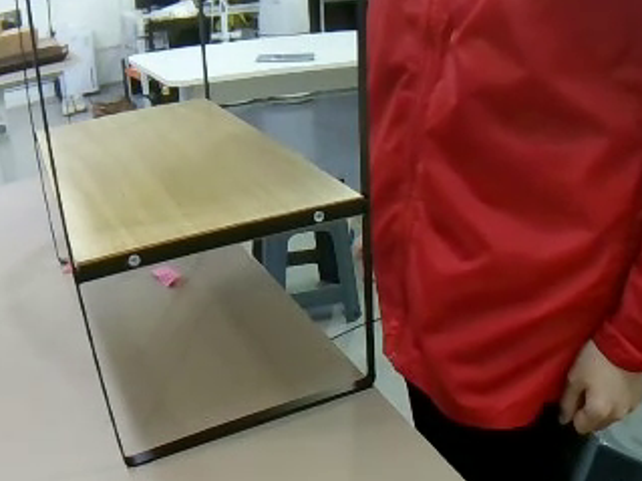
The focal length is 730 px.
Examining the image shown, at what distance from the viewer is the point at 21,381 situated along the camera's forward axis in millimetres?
610

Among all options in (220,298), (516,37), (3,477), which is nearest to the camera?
(3,477)

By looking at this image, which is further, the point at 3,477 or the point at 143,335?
the point at 143,335

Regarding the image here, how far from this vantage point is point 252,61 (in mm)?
2049

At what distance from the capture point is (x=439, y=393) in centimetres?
69.6

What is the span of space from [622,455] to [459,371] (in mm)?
655

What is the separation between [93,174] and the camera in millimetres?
604

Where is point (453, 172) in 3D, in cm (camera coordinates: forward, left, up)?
(61.6, -11.3, 6.0)

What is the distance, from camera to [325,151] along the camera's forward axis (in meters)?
3.814

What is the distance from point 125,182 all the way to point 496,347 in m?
0.350

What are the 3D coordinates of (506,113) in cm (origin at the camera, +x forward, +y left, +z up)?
(56.4, -14.6, 10.5)

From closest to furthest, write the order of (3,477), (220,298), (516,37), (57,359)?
(3,477) < (516,37) < (57,359) < (220,298)

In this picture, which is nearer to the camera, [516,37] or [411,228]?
[516,37]

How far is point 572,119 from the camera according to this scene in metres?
0.545

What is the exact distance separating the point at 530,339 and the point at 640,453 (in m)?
0.682

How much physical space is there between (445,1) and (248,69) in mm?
1388

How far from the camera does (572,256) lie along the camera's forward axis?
0.572 metres

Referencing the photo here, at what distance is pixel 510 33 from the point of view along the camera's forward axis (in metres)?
0.541

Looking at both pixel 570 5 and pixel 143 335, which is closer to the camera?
pixel 570 5

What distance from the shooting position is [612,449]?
1142 millimetres

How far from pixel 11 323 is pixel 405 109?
0.451 metres

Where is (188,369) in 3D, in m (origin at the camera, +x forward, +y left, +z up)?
(0.619, 0.118, -0.110)

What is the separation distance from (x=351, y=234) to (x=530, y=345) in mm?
1782
